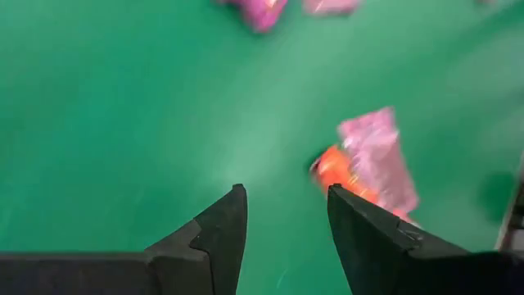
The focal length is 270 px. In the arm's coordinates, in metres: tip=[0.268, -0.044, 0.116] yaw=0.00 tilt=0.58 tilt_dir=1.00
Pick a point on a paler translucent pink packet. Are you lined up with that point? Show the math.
Paler translucent pink packet: at (368, 132)
Spot straight below the gripper: (228, 190)
Gap right in the picture ≈ 0.146 m
Gap up in the picture ≈ 0.059 m
Picture right, in the arm's axes = (cos(yaw), sin(yaw)) = (cos(0.00), sin(0.00)) = (1.000, 0.000)
Picture up, in the arm's axes = (-sin(yaw), cos(yaw)) = (0.000, 1.000)
Move = gap right × picture right + gap up × picture up = 0.146 × (1.000, 0.000) + 0.059 × (0.000, 1.000) = (0.146, 0.059) m
Target = tip + move = (0.268, -0.044) + (0.146, 0.059) = (0.414, 0.015) m
Length of the move = √(0.146² + 0.059²) = 0.157 m
Lined up (within 0.02 m)? 0.157 ≥ 0.02, so no
